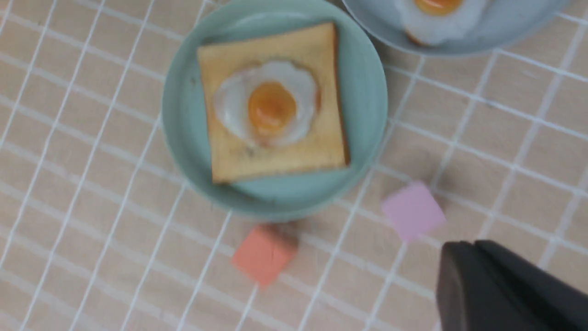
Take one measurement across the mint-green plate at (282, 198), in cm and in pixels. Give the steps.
Physical size ≈ 18.9 cm
Opposite edges: (162, 110), (387, 110)
Apparent size = 387 - 162 = 225 px
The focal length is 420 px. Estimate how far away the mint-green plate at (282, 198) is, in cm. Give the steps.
Depth = focal length × physical size / apparent size = 420 × 18.9 / 225 = 35.3 cm
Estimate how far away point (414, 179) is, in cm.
33.4
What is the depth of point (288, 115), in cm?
32.9
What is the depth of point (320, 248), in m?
0.347
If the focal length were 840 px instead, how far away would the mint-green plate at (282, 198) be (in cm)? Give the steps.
Depth = focal length × physical size / apparent size = 840 × 18.9 / 225 = 70.6 cm
